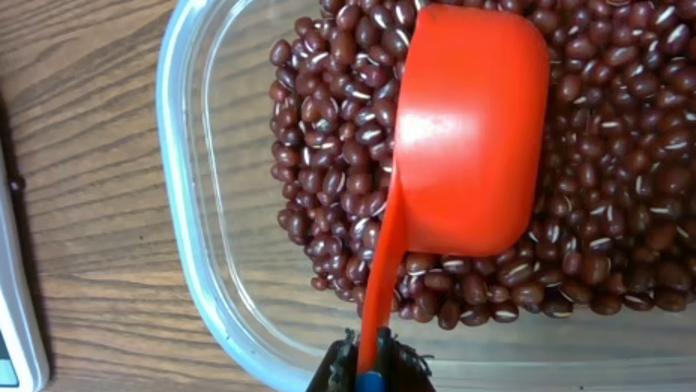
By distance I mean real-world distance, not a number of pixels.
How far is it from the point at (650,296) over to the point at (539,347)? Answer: I'd say 6.3 cm.
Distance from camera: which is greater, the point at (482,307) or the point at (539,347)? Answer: The point at (539,347) is more distant.
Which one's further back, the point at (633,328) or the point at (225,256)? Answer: Looks like the point at (225,256).
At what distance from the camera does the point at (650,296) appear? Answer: The depth is 11.1 cm.
